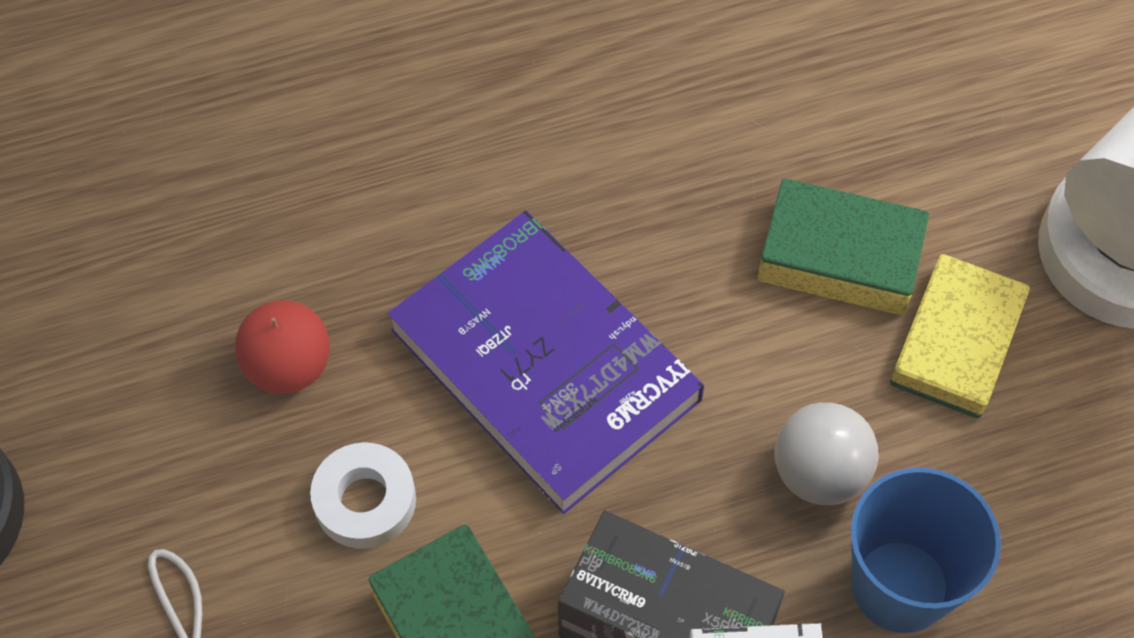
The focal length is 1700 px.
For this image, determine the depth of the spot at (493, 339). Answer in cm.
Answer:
around 115.7 centimetres
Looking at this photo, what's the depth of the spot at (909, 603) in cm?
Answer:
around 100.0 centimetres
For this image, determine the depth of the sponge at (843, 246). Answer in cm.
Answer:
around 117.9 centimetres
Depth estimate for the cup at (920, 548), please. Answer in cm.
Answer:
around 110.7 centimetres
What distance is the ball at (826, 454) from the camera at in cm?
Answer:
around 107.5 centimetres
